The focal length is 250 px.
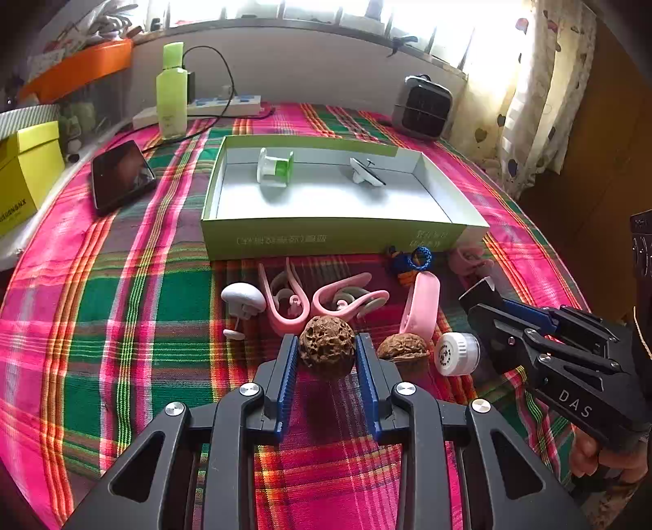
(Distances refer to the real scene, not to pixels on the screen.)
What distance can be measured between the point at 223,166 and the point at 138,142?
22.2cm

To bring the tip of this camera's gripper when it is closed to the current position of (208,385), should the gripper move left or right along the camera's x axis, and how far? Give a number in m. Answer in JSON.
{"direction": "left", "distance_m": 0.062}

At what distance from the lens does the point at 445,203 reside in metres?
0.25

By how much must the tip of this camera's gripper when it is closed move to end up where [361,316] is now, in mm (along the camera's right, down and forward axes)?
(22, -11, 19)

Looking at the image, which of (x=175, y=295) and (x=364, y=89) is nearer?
(x=175, y=295)

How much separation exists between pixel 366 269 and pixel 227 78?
1.934 feet

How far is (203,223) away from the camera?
0.13 metres

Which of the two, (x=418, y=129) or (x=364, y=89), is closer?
(x=418, y=129)

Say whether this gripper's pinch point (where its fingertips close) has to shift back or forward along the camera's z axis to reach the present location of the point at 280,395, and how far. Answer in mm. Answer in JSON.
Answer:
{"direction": "back", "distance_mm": 53}

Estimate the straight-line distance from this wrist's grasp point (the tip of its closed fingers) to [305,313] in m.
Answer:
0.02

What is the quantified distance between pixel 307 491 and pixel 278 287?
116mm

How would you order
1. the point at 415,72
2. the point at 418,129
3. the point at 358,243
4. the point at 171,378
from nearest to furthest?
the point at 171,378, the point at 358,243, the point at 418,129, the point at 415,72

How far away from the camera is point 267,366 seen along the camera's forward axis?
0.303 ft

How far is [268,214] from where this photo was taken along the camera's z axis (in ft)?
0.65

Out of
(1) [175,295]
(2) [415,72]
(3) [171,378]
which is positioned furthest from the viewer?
(2) [415,72]

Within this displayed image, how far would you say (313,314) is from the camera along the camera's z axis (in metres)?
0.14

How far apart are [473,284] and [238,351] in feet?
0.64

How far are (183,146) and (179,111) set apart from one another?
0.07 m

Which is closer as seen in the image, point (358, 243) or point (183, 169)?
point (358, 243)

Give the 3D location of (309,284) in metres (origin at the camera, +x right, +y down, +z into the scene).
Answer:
(-0.011, 0.005, 0.165)

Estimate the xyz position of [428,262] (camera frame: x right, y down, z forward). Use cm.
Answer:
(6.9, -1.0, 15.9)

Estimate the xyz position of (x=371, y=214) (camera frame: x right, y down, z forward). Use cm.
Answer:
(4.2, -5.8, 22.5)

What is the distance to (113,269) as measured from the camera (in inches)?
5.49

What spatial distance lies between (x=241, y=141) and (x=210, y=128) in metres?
0.15

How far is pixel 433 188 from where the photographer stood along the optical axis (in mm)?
270

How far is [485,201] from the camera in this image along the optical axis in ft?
1.05

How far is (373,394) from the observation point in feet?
0.25
